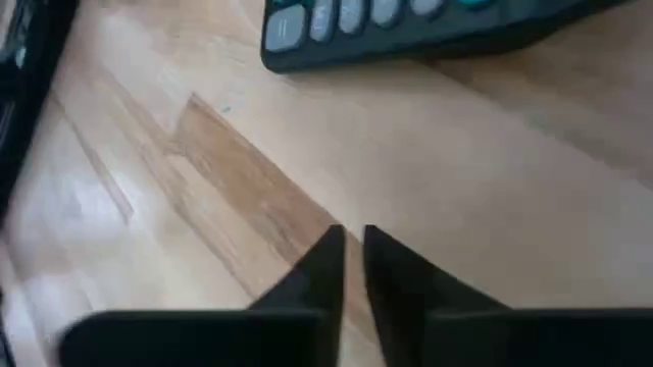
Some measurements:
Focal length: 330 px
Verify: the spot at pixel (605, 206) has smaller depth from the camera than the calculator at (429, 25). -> yep
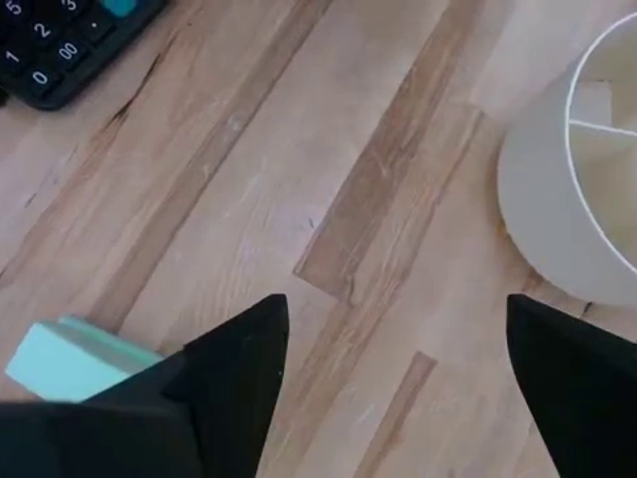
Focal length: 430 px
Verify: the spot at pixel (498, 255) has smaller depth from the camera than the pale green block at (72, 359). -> nope
